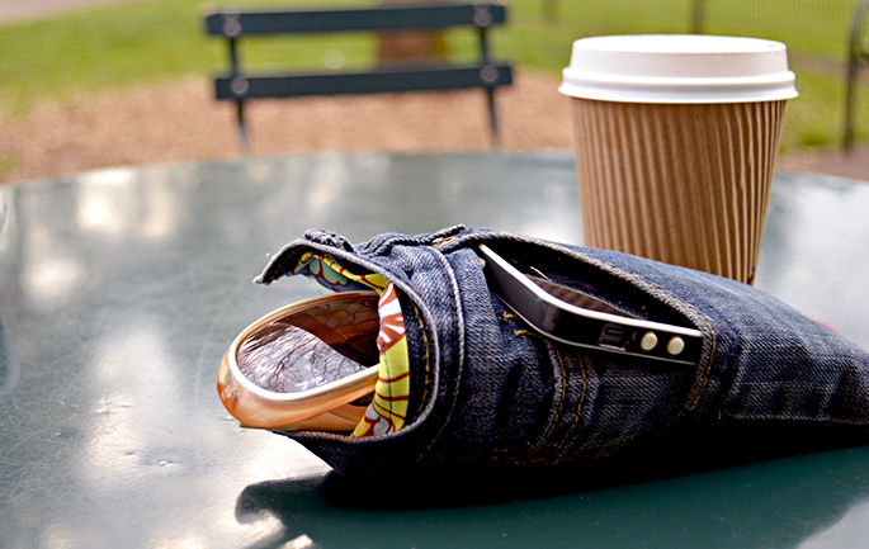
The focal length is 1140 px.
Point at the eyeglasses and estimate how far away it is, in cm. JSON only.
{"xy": [305, 365], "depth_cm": 34.5}
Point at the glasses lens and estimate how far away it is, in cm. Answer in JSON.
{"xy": [312, 345], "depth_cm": 35.4}
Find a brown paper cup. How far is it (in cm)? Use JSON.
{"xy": [678, 145], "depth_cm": 42.4}
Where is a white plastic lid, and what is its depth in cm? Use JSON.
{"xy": [678, 70], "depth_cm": 40.9}
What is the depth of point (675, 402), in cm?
34.2
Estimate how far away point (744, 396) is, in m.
0.35
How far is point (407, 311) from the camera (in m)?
0.32
